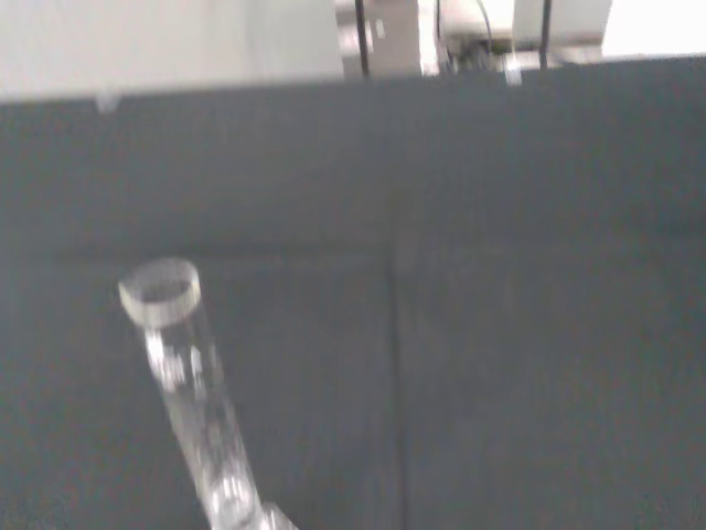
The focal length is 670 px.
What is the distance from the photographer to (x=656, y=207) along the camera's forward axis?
2.003 feet

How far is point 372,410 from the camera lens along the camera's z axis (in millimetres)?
459

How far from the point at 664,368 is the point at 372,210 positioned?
287 millimetres

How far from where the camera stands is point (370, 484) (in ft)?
1.367

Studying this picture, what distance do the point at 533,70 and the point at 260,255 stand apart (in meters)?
0.457

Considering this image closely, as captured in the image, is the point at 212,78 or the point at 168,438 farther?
the point at 212,78

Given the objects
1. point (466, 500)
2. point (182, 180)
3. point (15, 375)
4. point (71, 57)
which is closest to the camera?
point (466, 500)

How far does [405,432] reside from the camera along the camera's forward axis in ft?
1.454

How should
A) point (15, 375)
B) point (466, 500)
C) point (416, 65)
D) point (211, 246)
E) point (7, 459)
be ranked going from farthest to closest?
point (416, 65) > point (211, 246) > point (15, 375) > point (7, 459) > point (466, 500)

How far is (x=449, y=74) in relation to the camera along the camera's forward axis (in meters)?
0.851

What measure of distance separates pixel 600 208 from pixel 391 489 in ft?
1.121

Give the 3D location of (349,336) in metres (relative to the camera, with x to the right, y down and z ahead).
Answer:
(-0.005, 0.054, 0.514)

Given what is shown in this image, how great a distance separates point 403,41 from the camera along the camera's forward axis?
210.8 cm

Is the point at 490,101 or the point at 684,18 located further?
the point at 684,18

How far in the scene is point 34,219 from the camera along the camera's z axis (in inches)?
26.18

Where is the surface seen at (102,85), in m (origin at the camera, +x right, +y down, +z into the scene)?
(-0.685, -0.488, 1.834)

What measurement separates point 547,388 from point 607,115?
0.401 metres

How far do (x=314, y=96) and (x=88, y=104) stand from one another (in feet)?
0.938

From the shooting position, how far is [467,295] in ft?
1.768

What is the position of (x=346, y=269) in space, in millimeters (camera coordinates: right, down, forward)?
(-8, 3, 572)

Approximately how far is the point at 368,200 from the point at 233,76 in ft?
4.574

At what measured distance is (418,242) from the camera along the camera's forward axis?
0.595 m

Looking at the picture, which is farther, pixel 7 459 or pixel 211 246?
pixel 211 246
